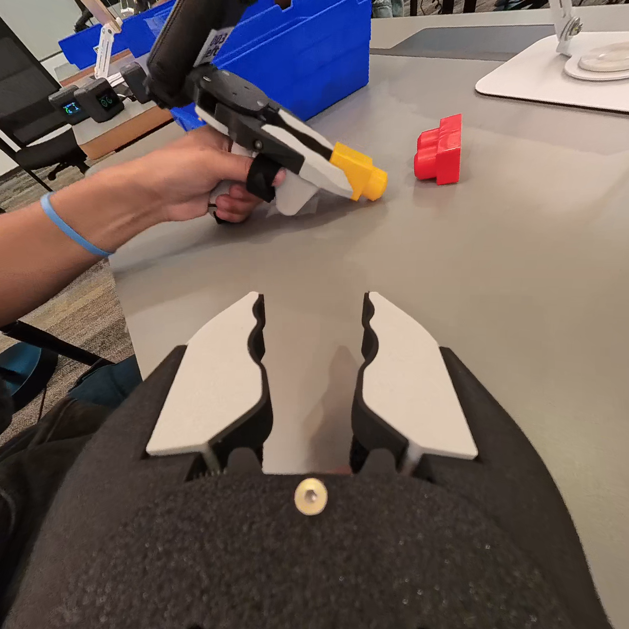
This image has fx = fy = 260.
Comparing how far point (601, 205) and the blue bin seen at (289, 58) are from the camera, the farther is the blue bin seen at (289, 58).
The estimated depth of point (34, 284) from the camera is 26.9cm.
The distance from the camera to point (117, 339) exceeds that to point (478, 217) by 108.9cm.
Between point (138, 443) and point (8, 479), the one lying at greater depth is point (8, 479).
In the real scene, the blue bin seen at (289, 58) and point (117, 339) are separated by 143.0cm, point to point.
